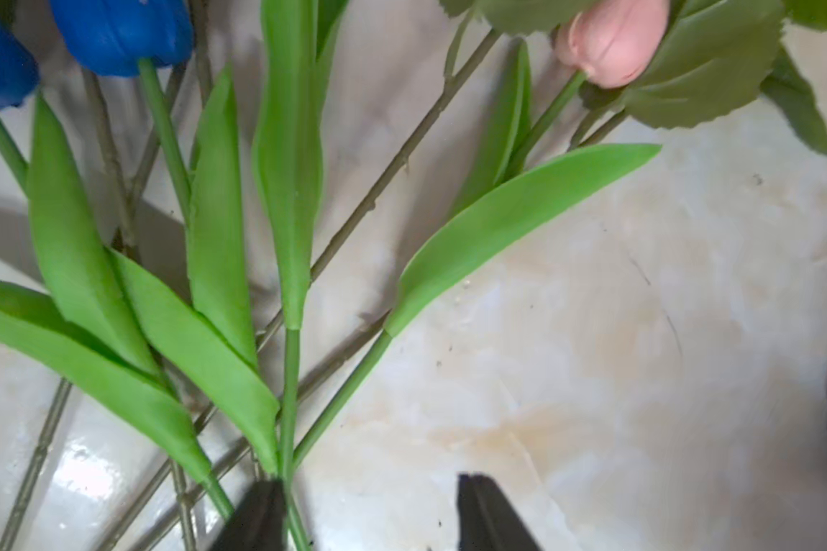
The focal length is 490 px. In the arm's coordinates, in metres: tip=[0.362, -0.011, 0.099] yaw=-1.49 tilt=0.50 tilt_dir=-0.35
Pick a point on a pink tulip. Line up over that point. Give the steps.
Pink tulip: at (608, 41)
Going straight down, the gripper lands at: (316, 365)
Offset right in the picture ≈ 0.103 m
Offset up in the picture ≈ 0.112 m
Picture right, in the arm's axes = (cos(yaw), sin(yaw)) = (cos(-1.49), sin(-1.49)) = (0.081, -0.997)
Picture up, in the arm's axes = (-sin(yaw), cos(yaw)) = (0.997, 0.081)
Move = offset right · picture right + offset up · picture up = 0.103 · (0.081, -0.997) + 0.112 · (0.997, 0.081) = (0.120, -0.094) m
Goal = tip + move = (0.362, -0.011) + (0.120, -0.094) = (0.482, -0.105) m
Distance to move = √(0.120² + (-0.094)²) = 0.152 m
Already lined up (within 0.02 m)? 0.152 ≥ 0.02, so no
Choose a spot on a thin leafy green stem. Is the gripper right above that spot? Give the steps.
Thin leafy green stem: at (574, 83)
Going straight down, the gripper lands at: (316, 365)
Offset right in the picture ≈ 0.100 m
Offset up in the picture ≈ 0.101 m
Picture right, in the arm's axes = (cos(yaw), sin(yaw)) = (cos(-1.49), sin(-1.49)) = (0.081, -0.997)
Picture up, in the arm's axes = (-sin(yaw), cos(yaw)) = (0.997, 0.081)
Move = offset right · picture right + offset up · picture up = 0.100 · (0.081, -0.997) + 0.101 · (0.997, 0.081) = (0.109, -0.092) m
Goal = tip + move = (0.362, -0.011) + (0.109, -0.092) = (0.471, -0.103) m
Distance to move = √(0.109² + (-0.092)²) = 0.143 m
Lined up (within 0.02 m)? 0.143 ≥ 0.02, so no
